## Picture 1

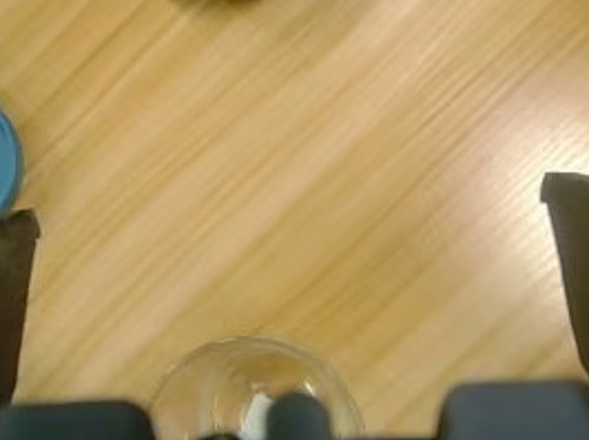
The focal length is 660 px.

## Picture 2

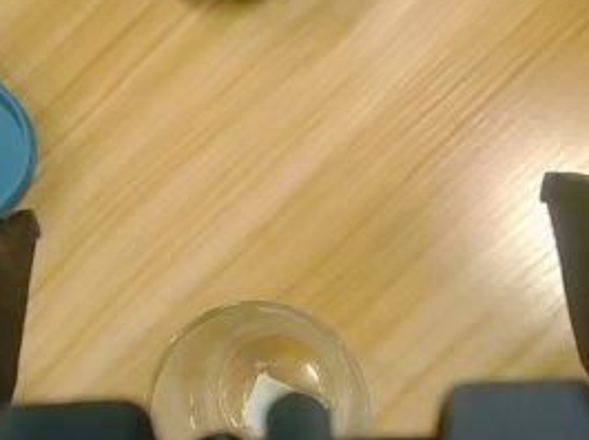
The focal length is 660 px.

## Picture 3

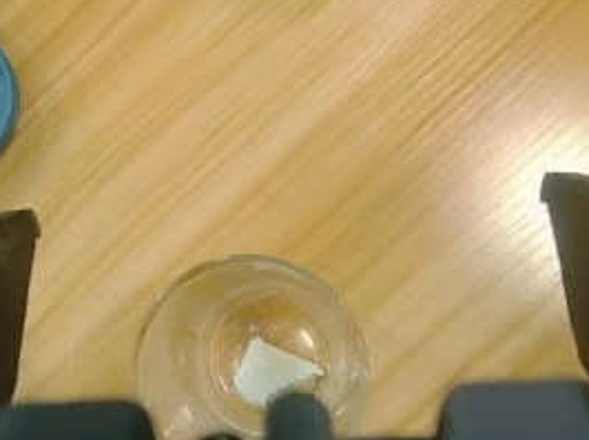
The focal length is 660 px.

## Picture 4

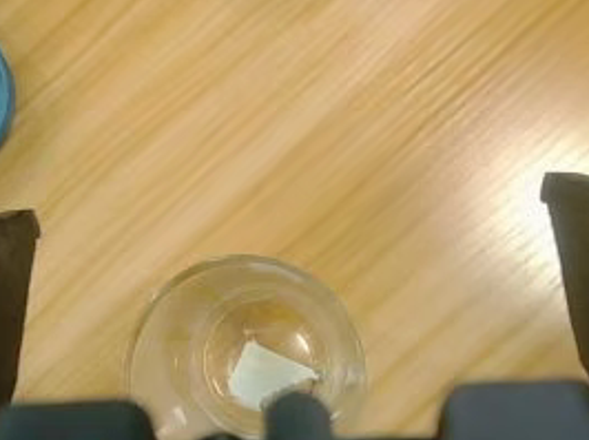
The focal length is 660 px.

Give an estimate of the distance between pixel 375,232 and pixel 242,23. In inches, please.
4.2
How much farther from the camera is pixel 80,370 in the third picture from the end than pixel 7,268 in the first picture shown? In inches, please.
6.9
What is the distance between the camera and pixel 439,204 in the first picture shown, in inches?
10.9
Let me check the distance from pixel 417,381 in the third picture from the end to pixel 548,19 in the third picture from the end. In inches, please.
6.7
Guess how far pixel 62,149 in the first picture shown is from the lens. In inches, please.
11.4
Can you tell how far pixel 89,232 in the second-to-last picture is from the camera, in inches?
11.0
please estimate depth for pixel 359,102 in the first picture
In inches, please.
11.2
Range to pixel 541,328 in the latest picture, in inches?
10.3
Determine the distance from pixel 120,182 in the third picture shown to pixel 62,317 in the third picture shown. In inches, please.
2.4
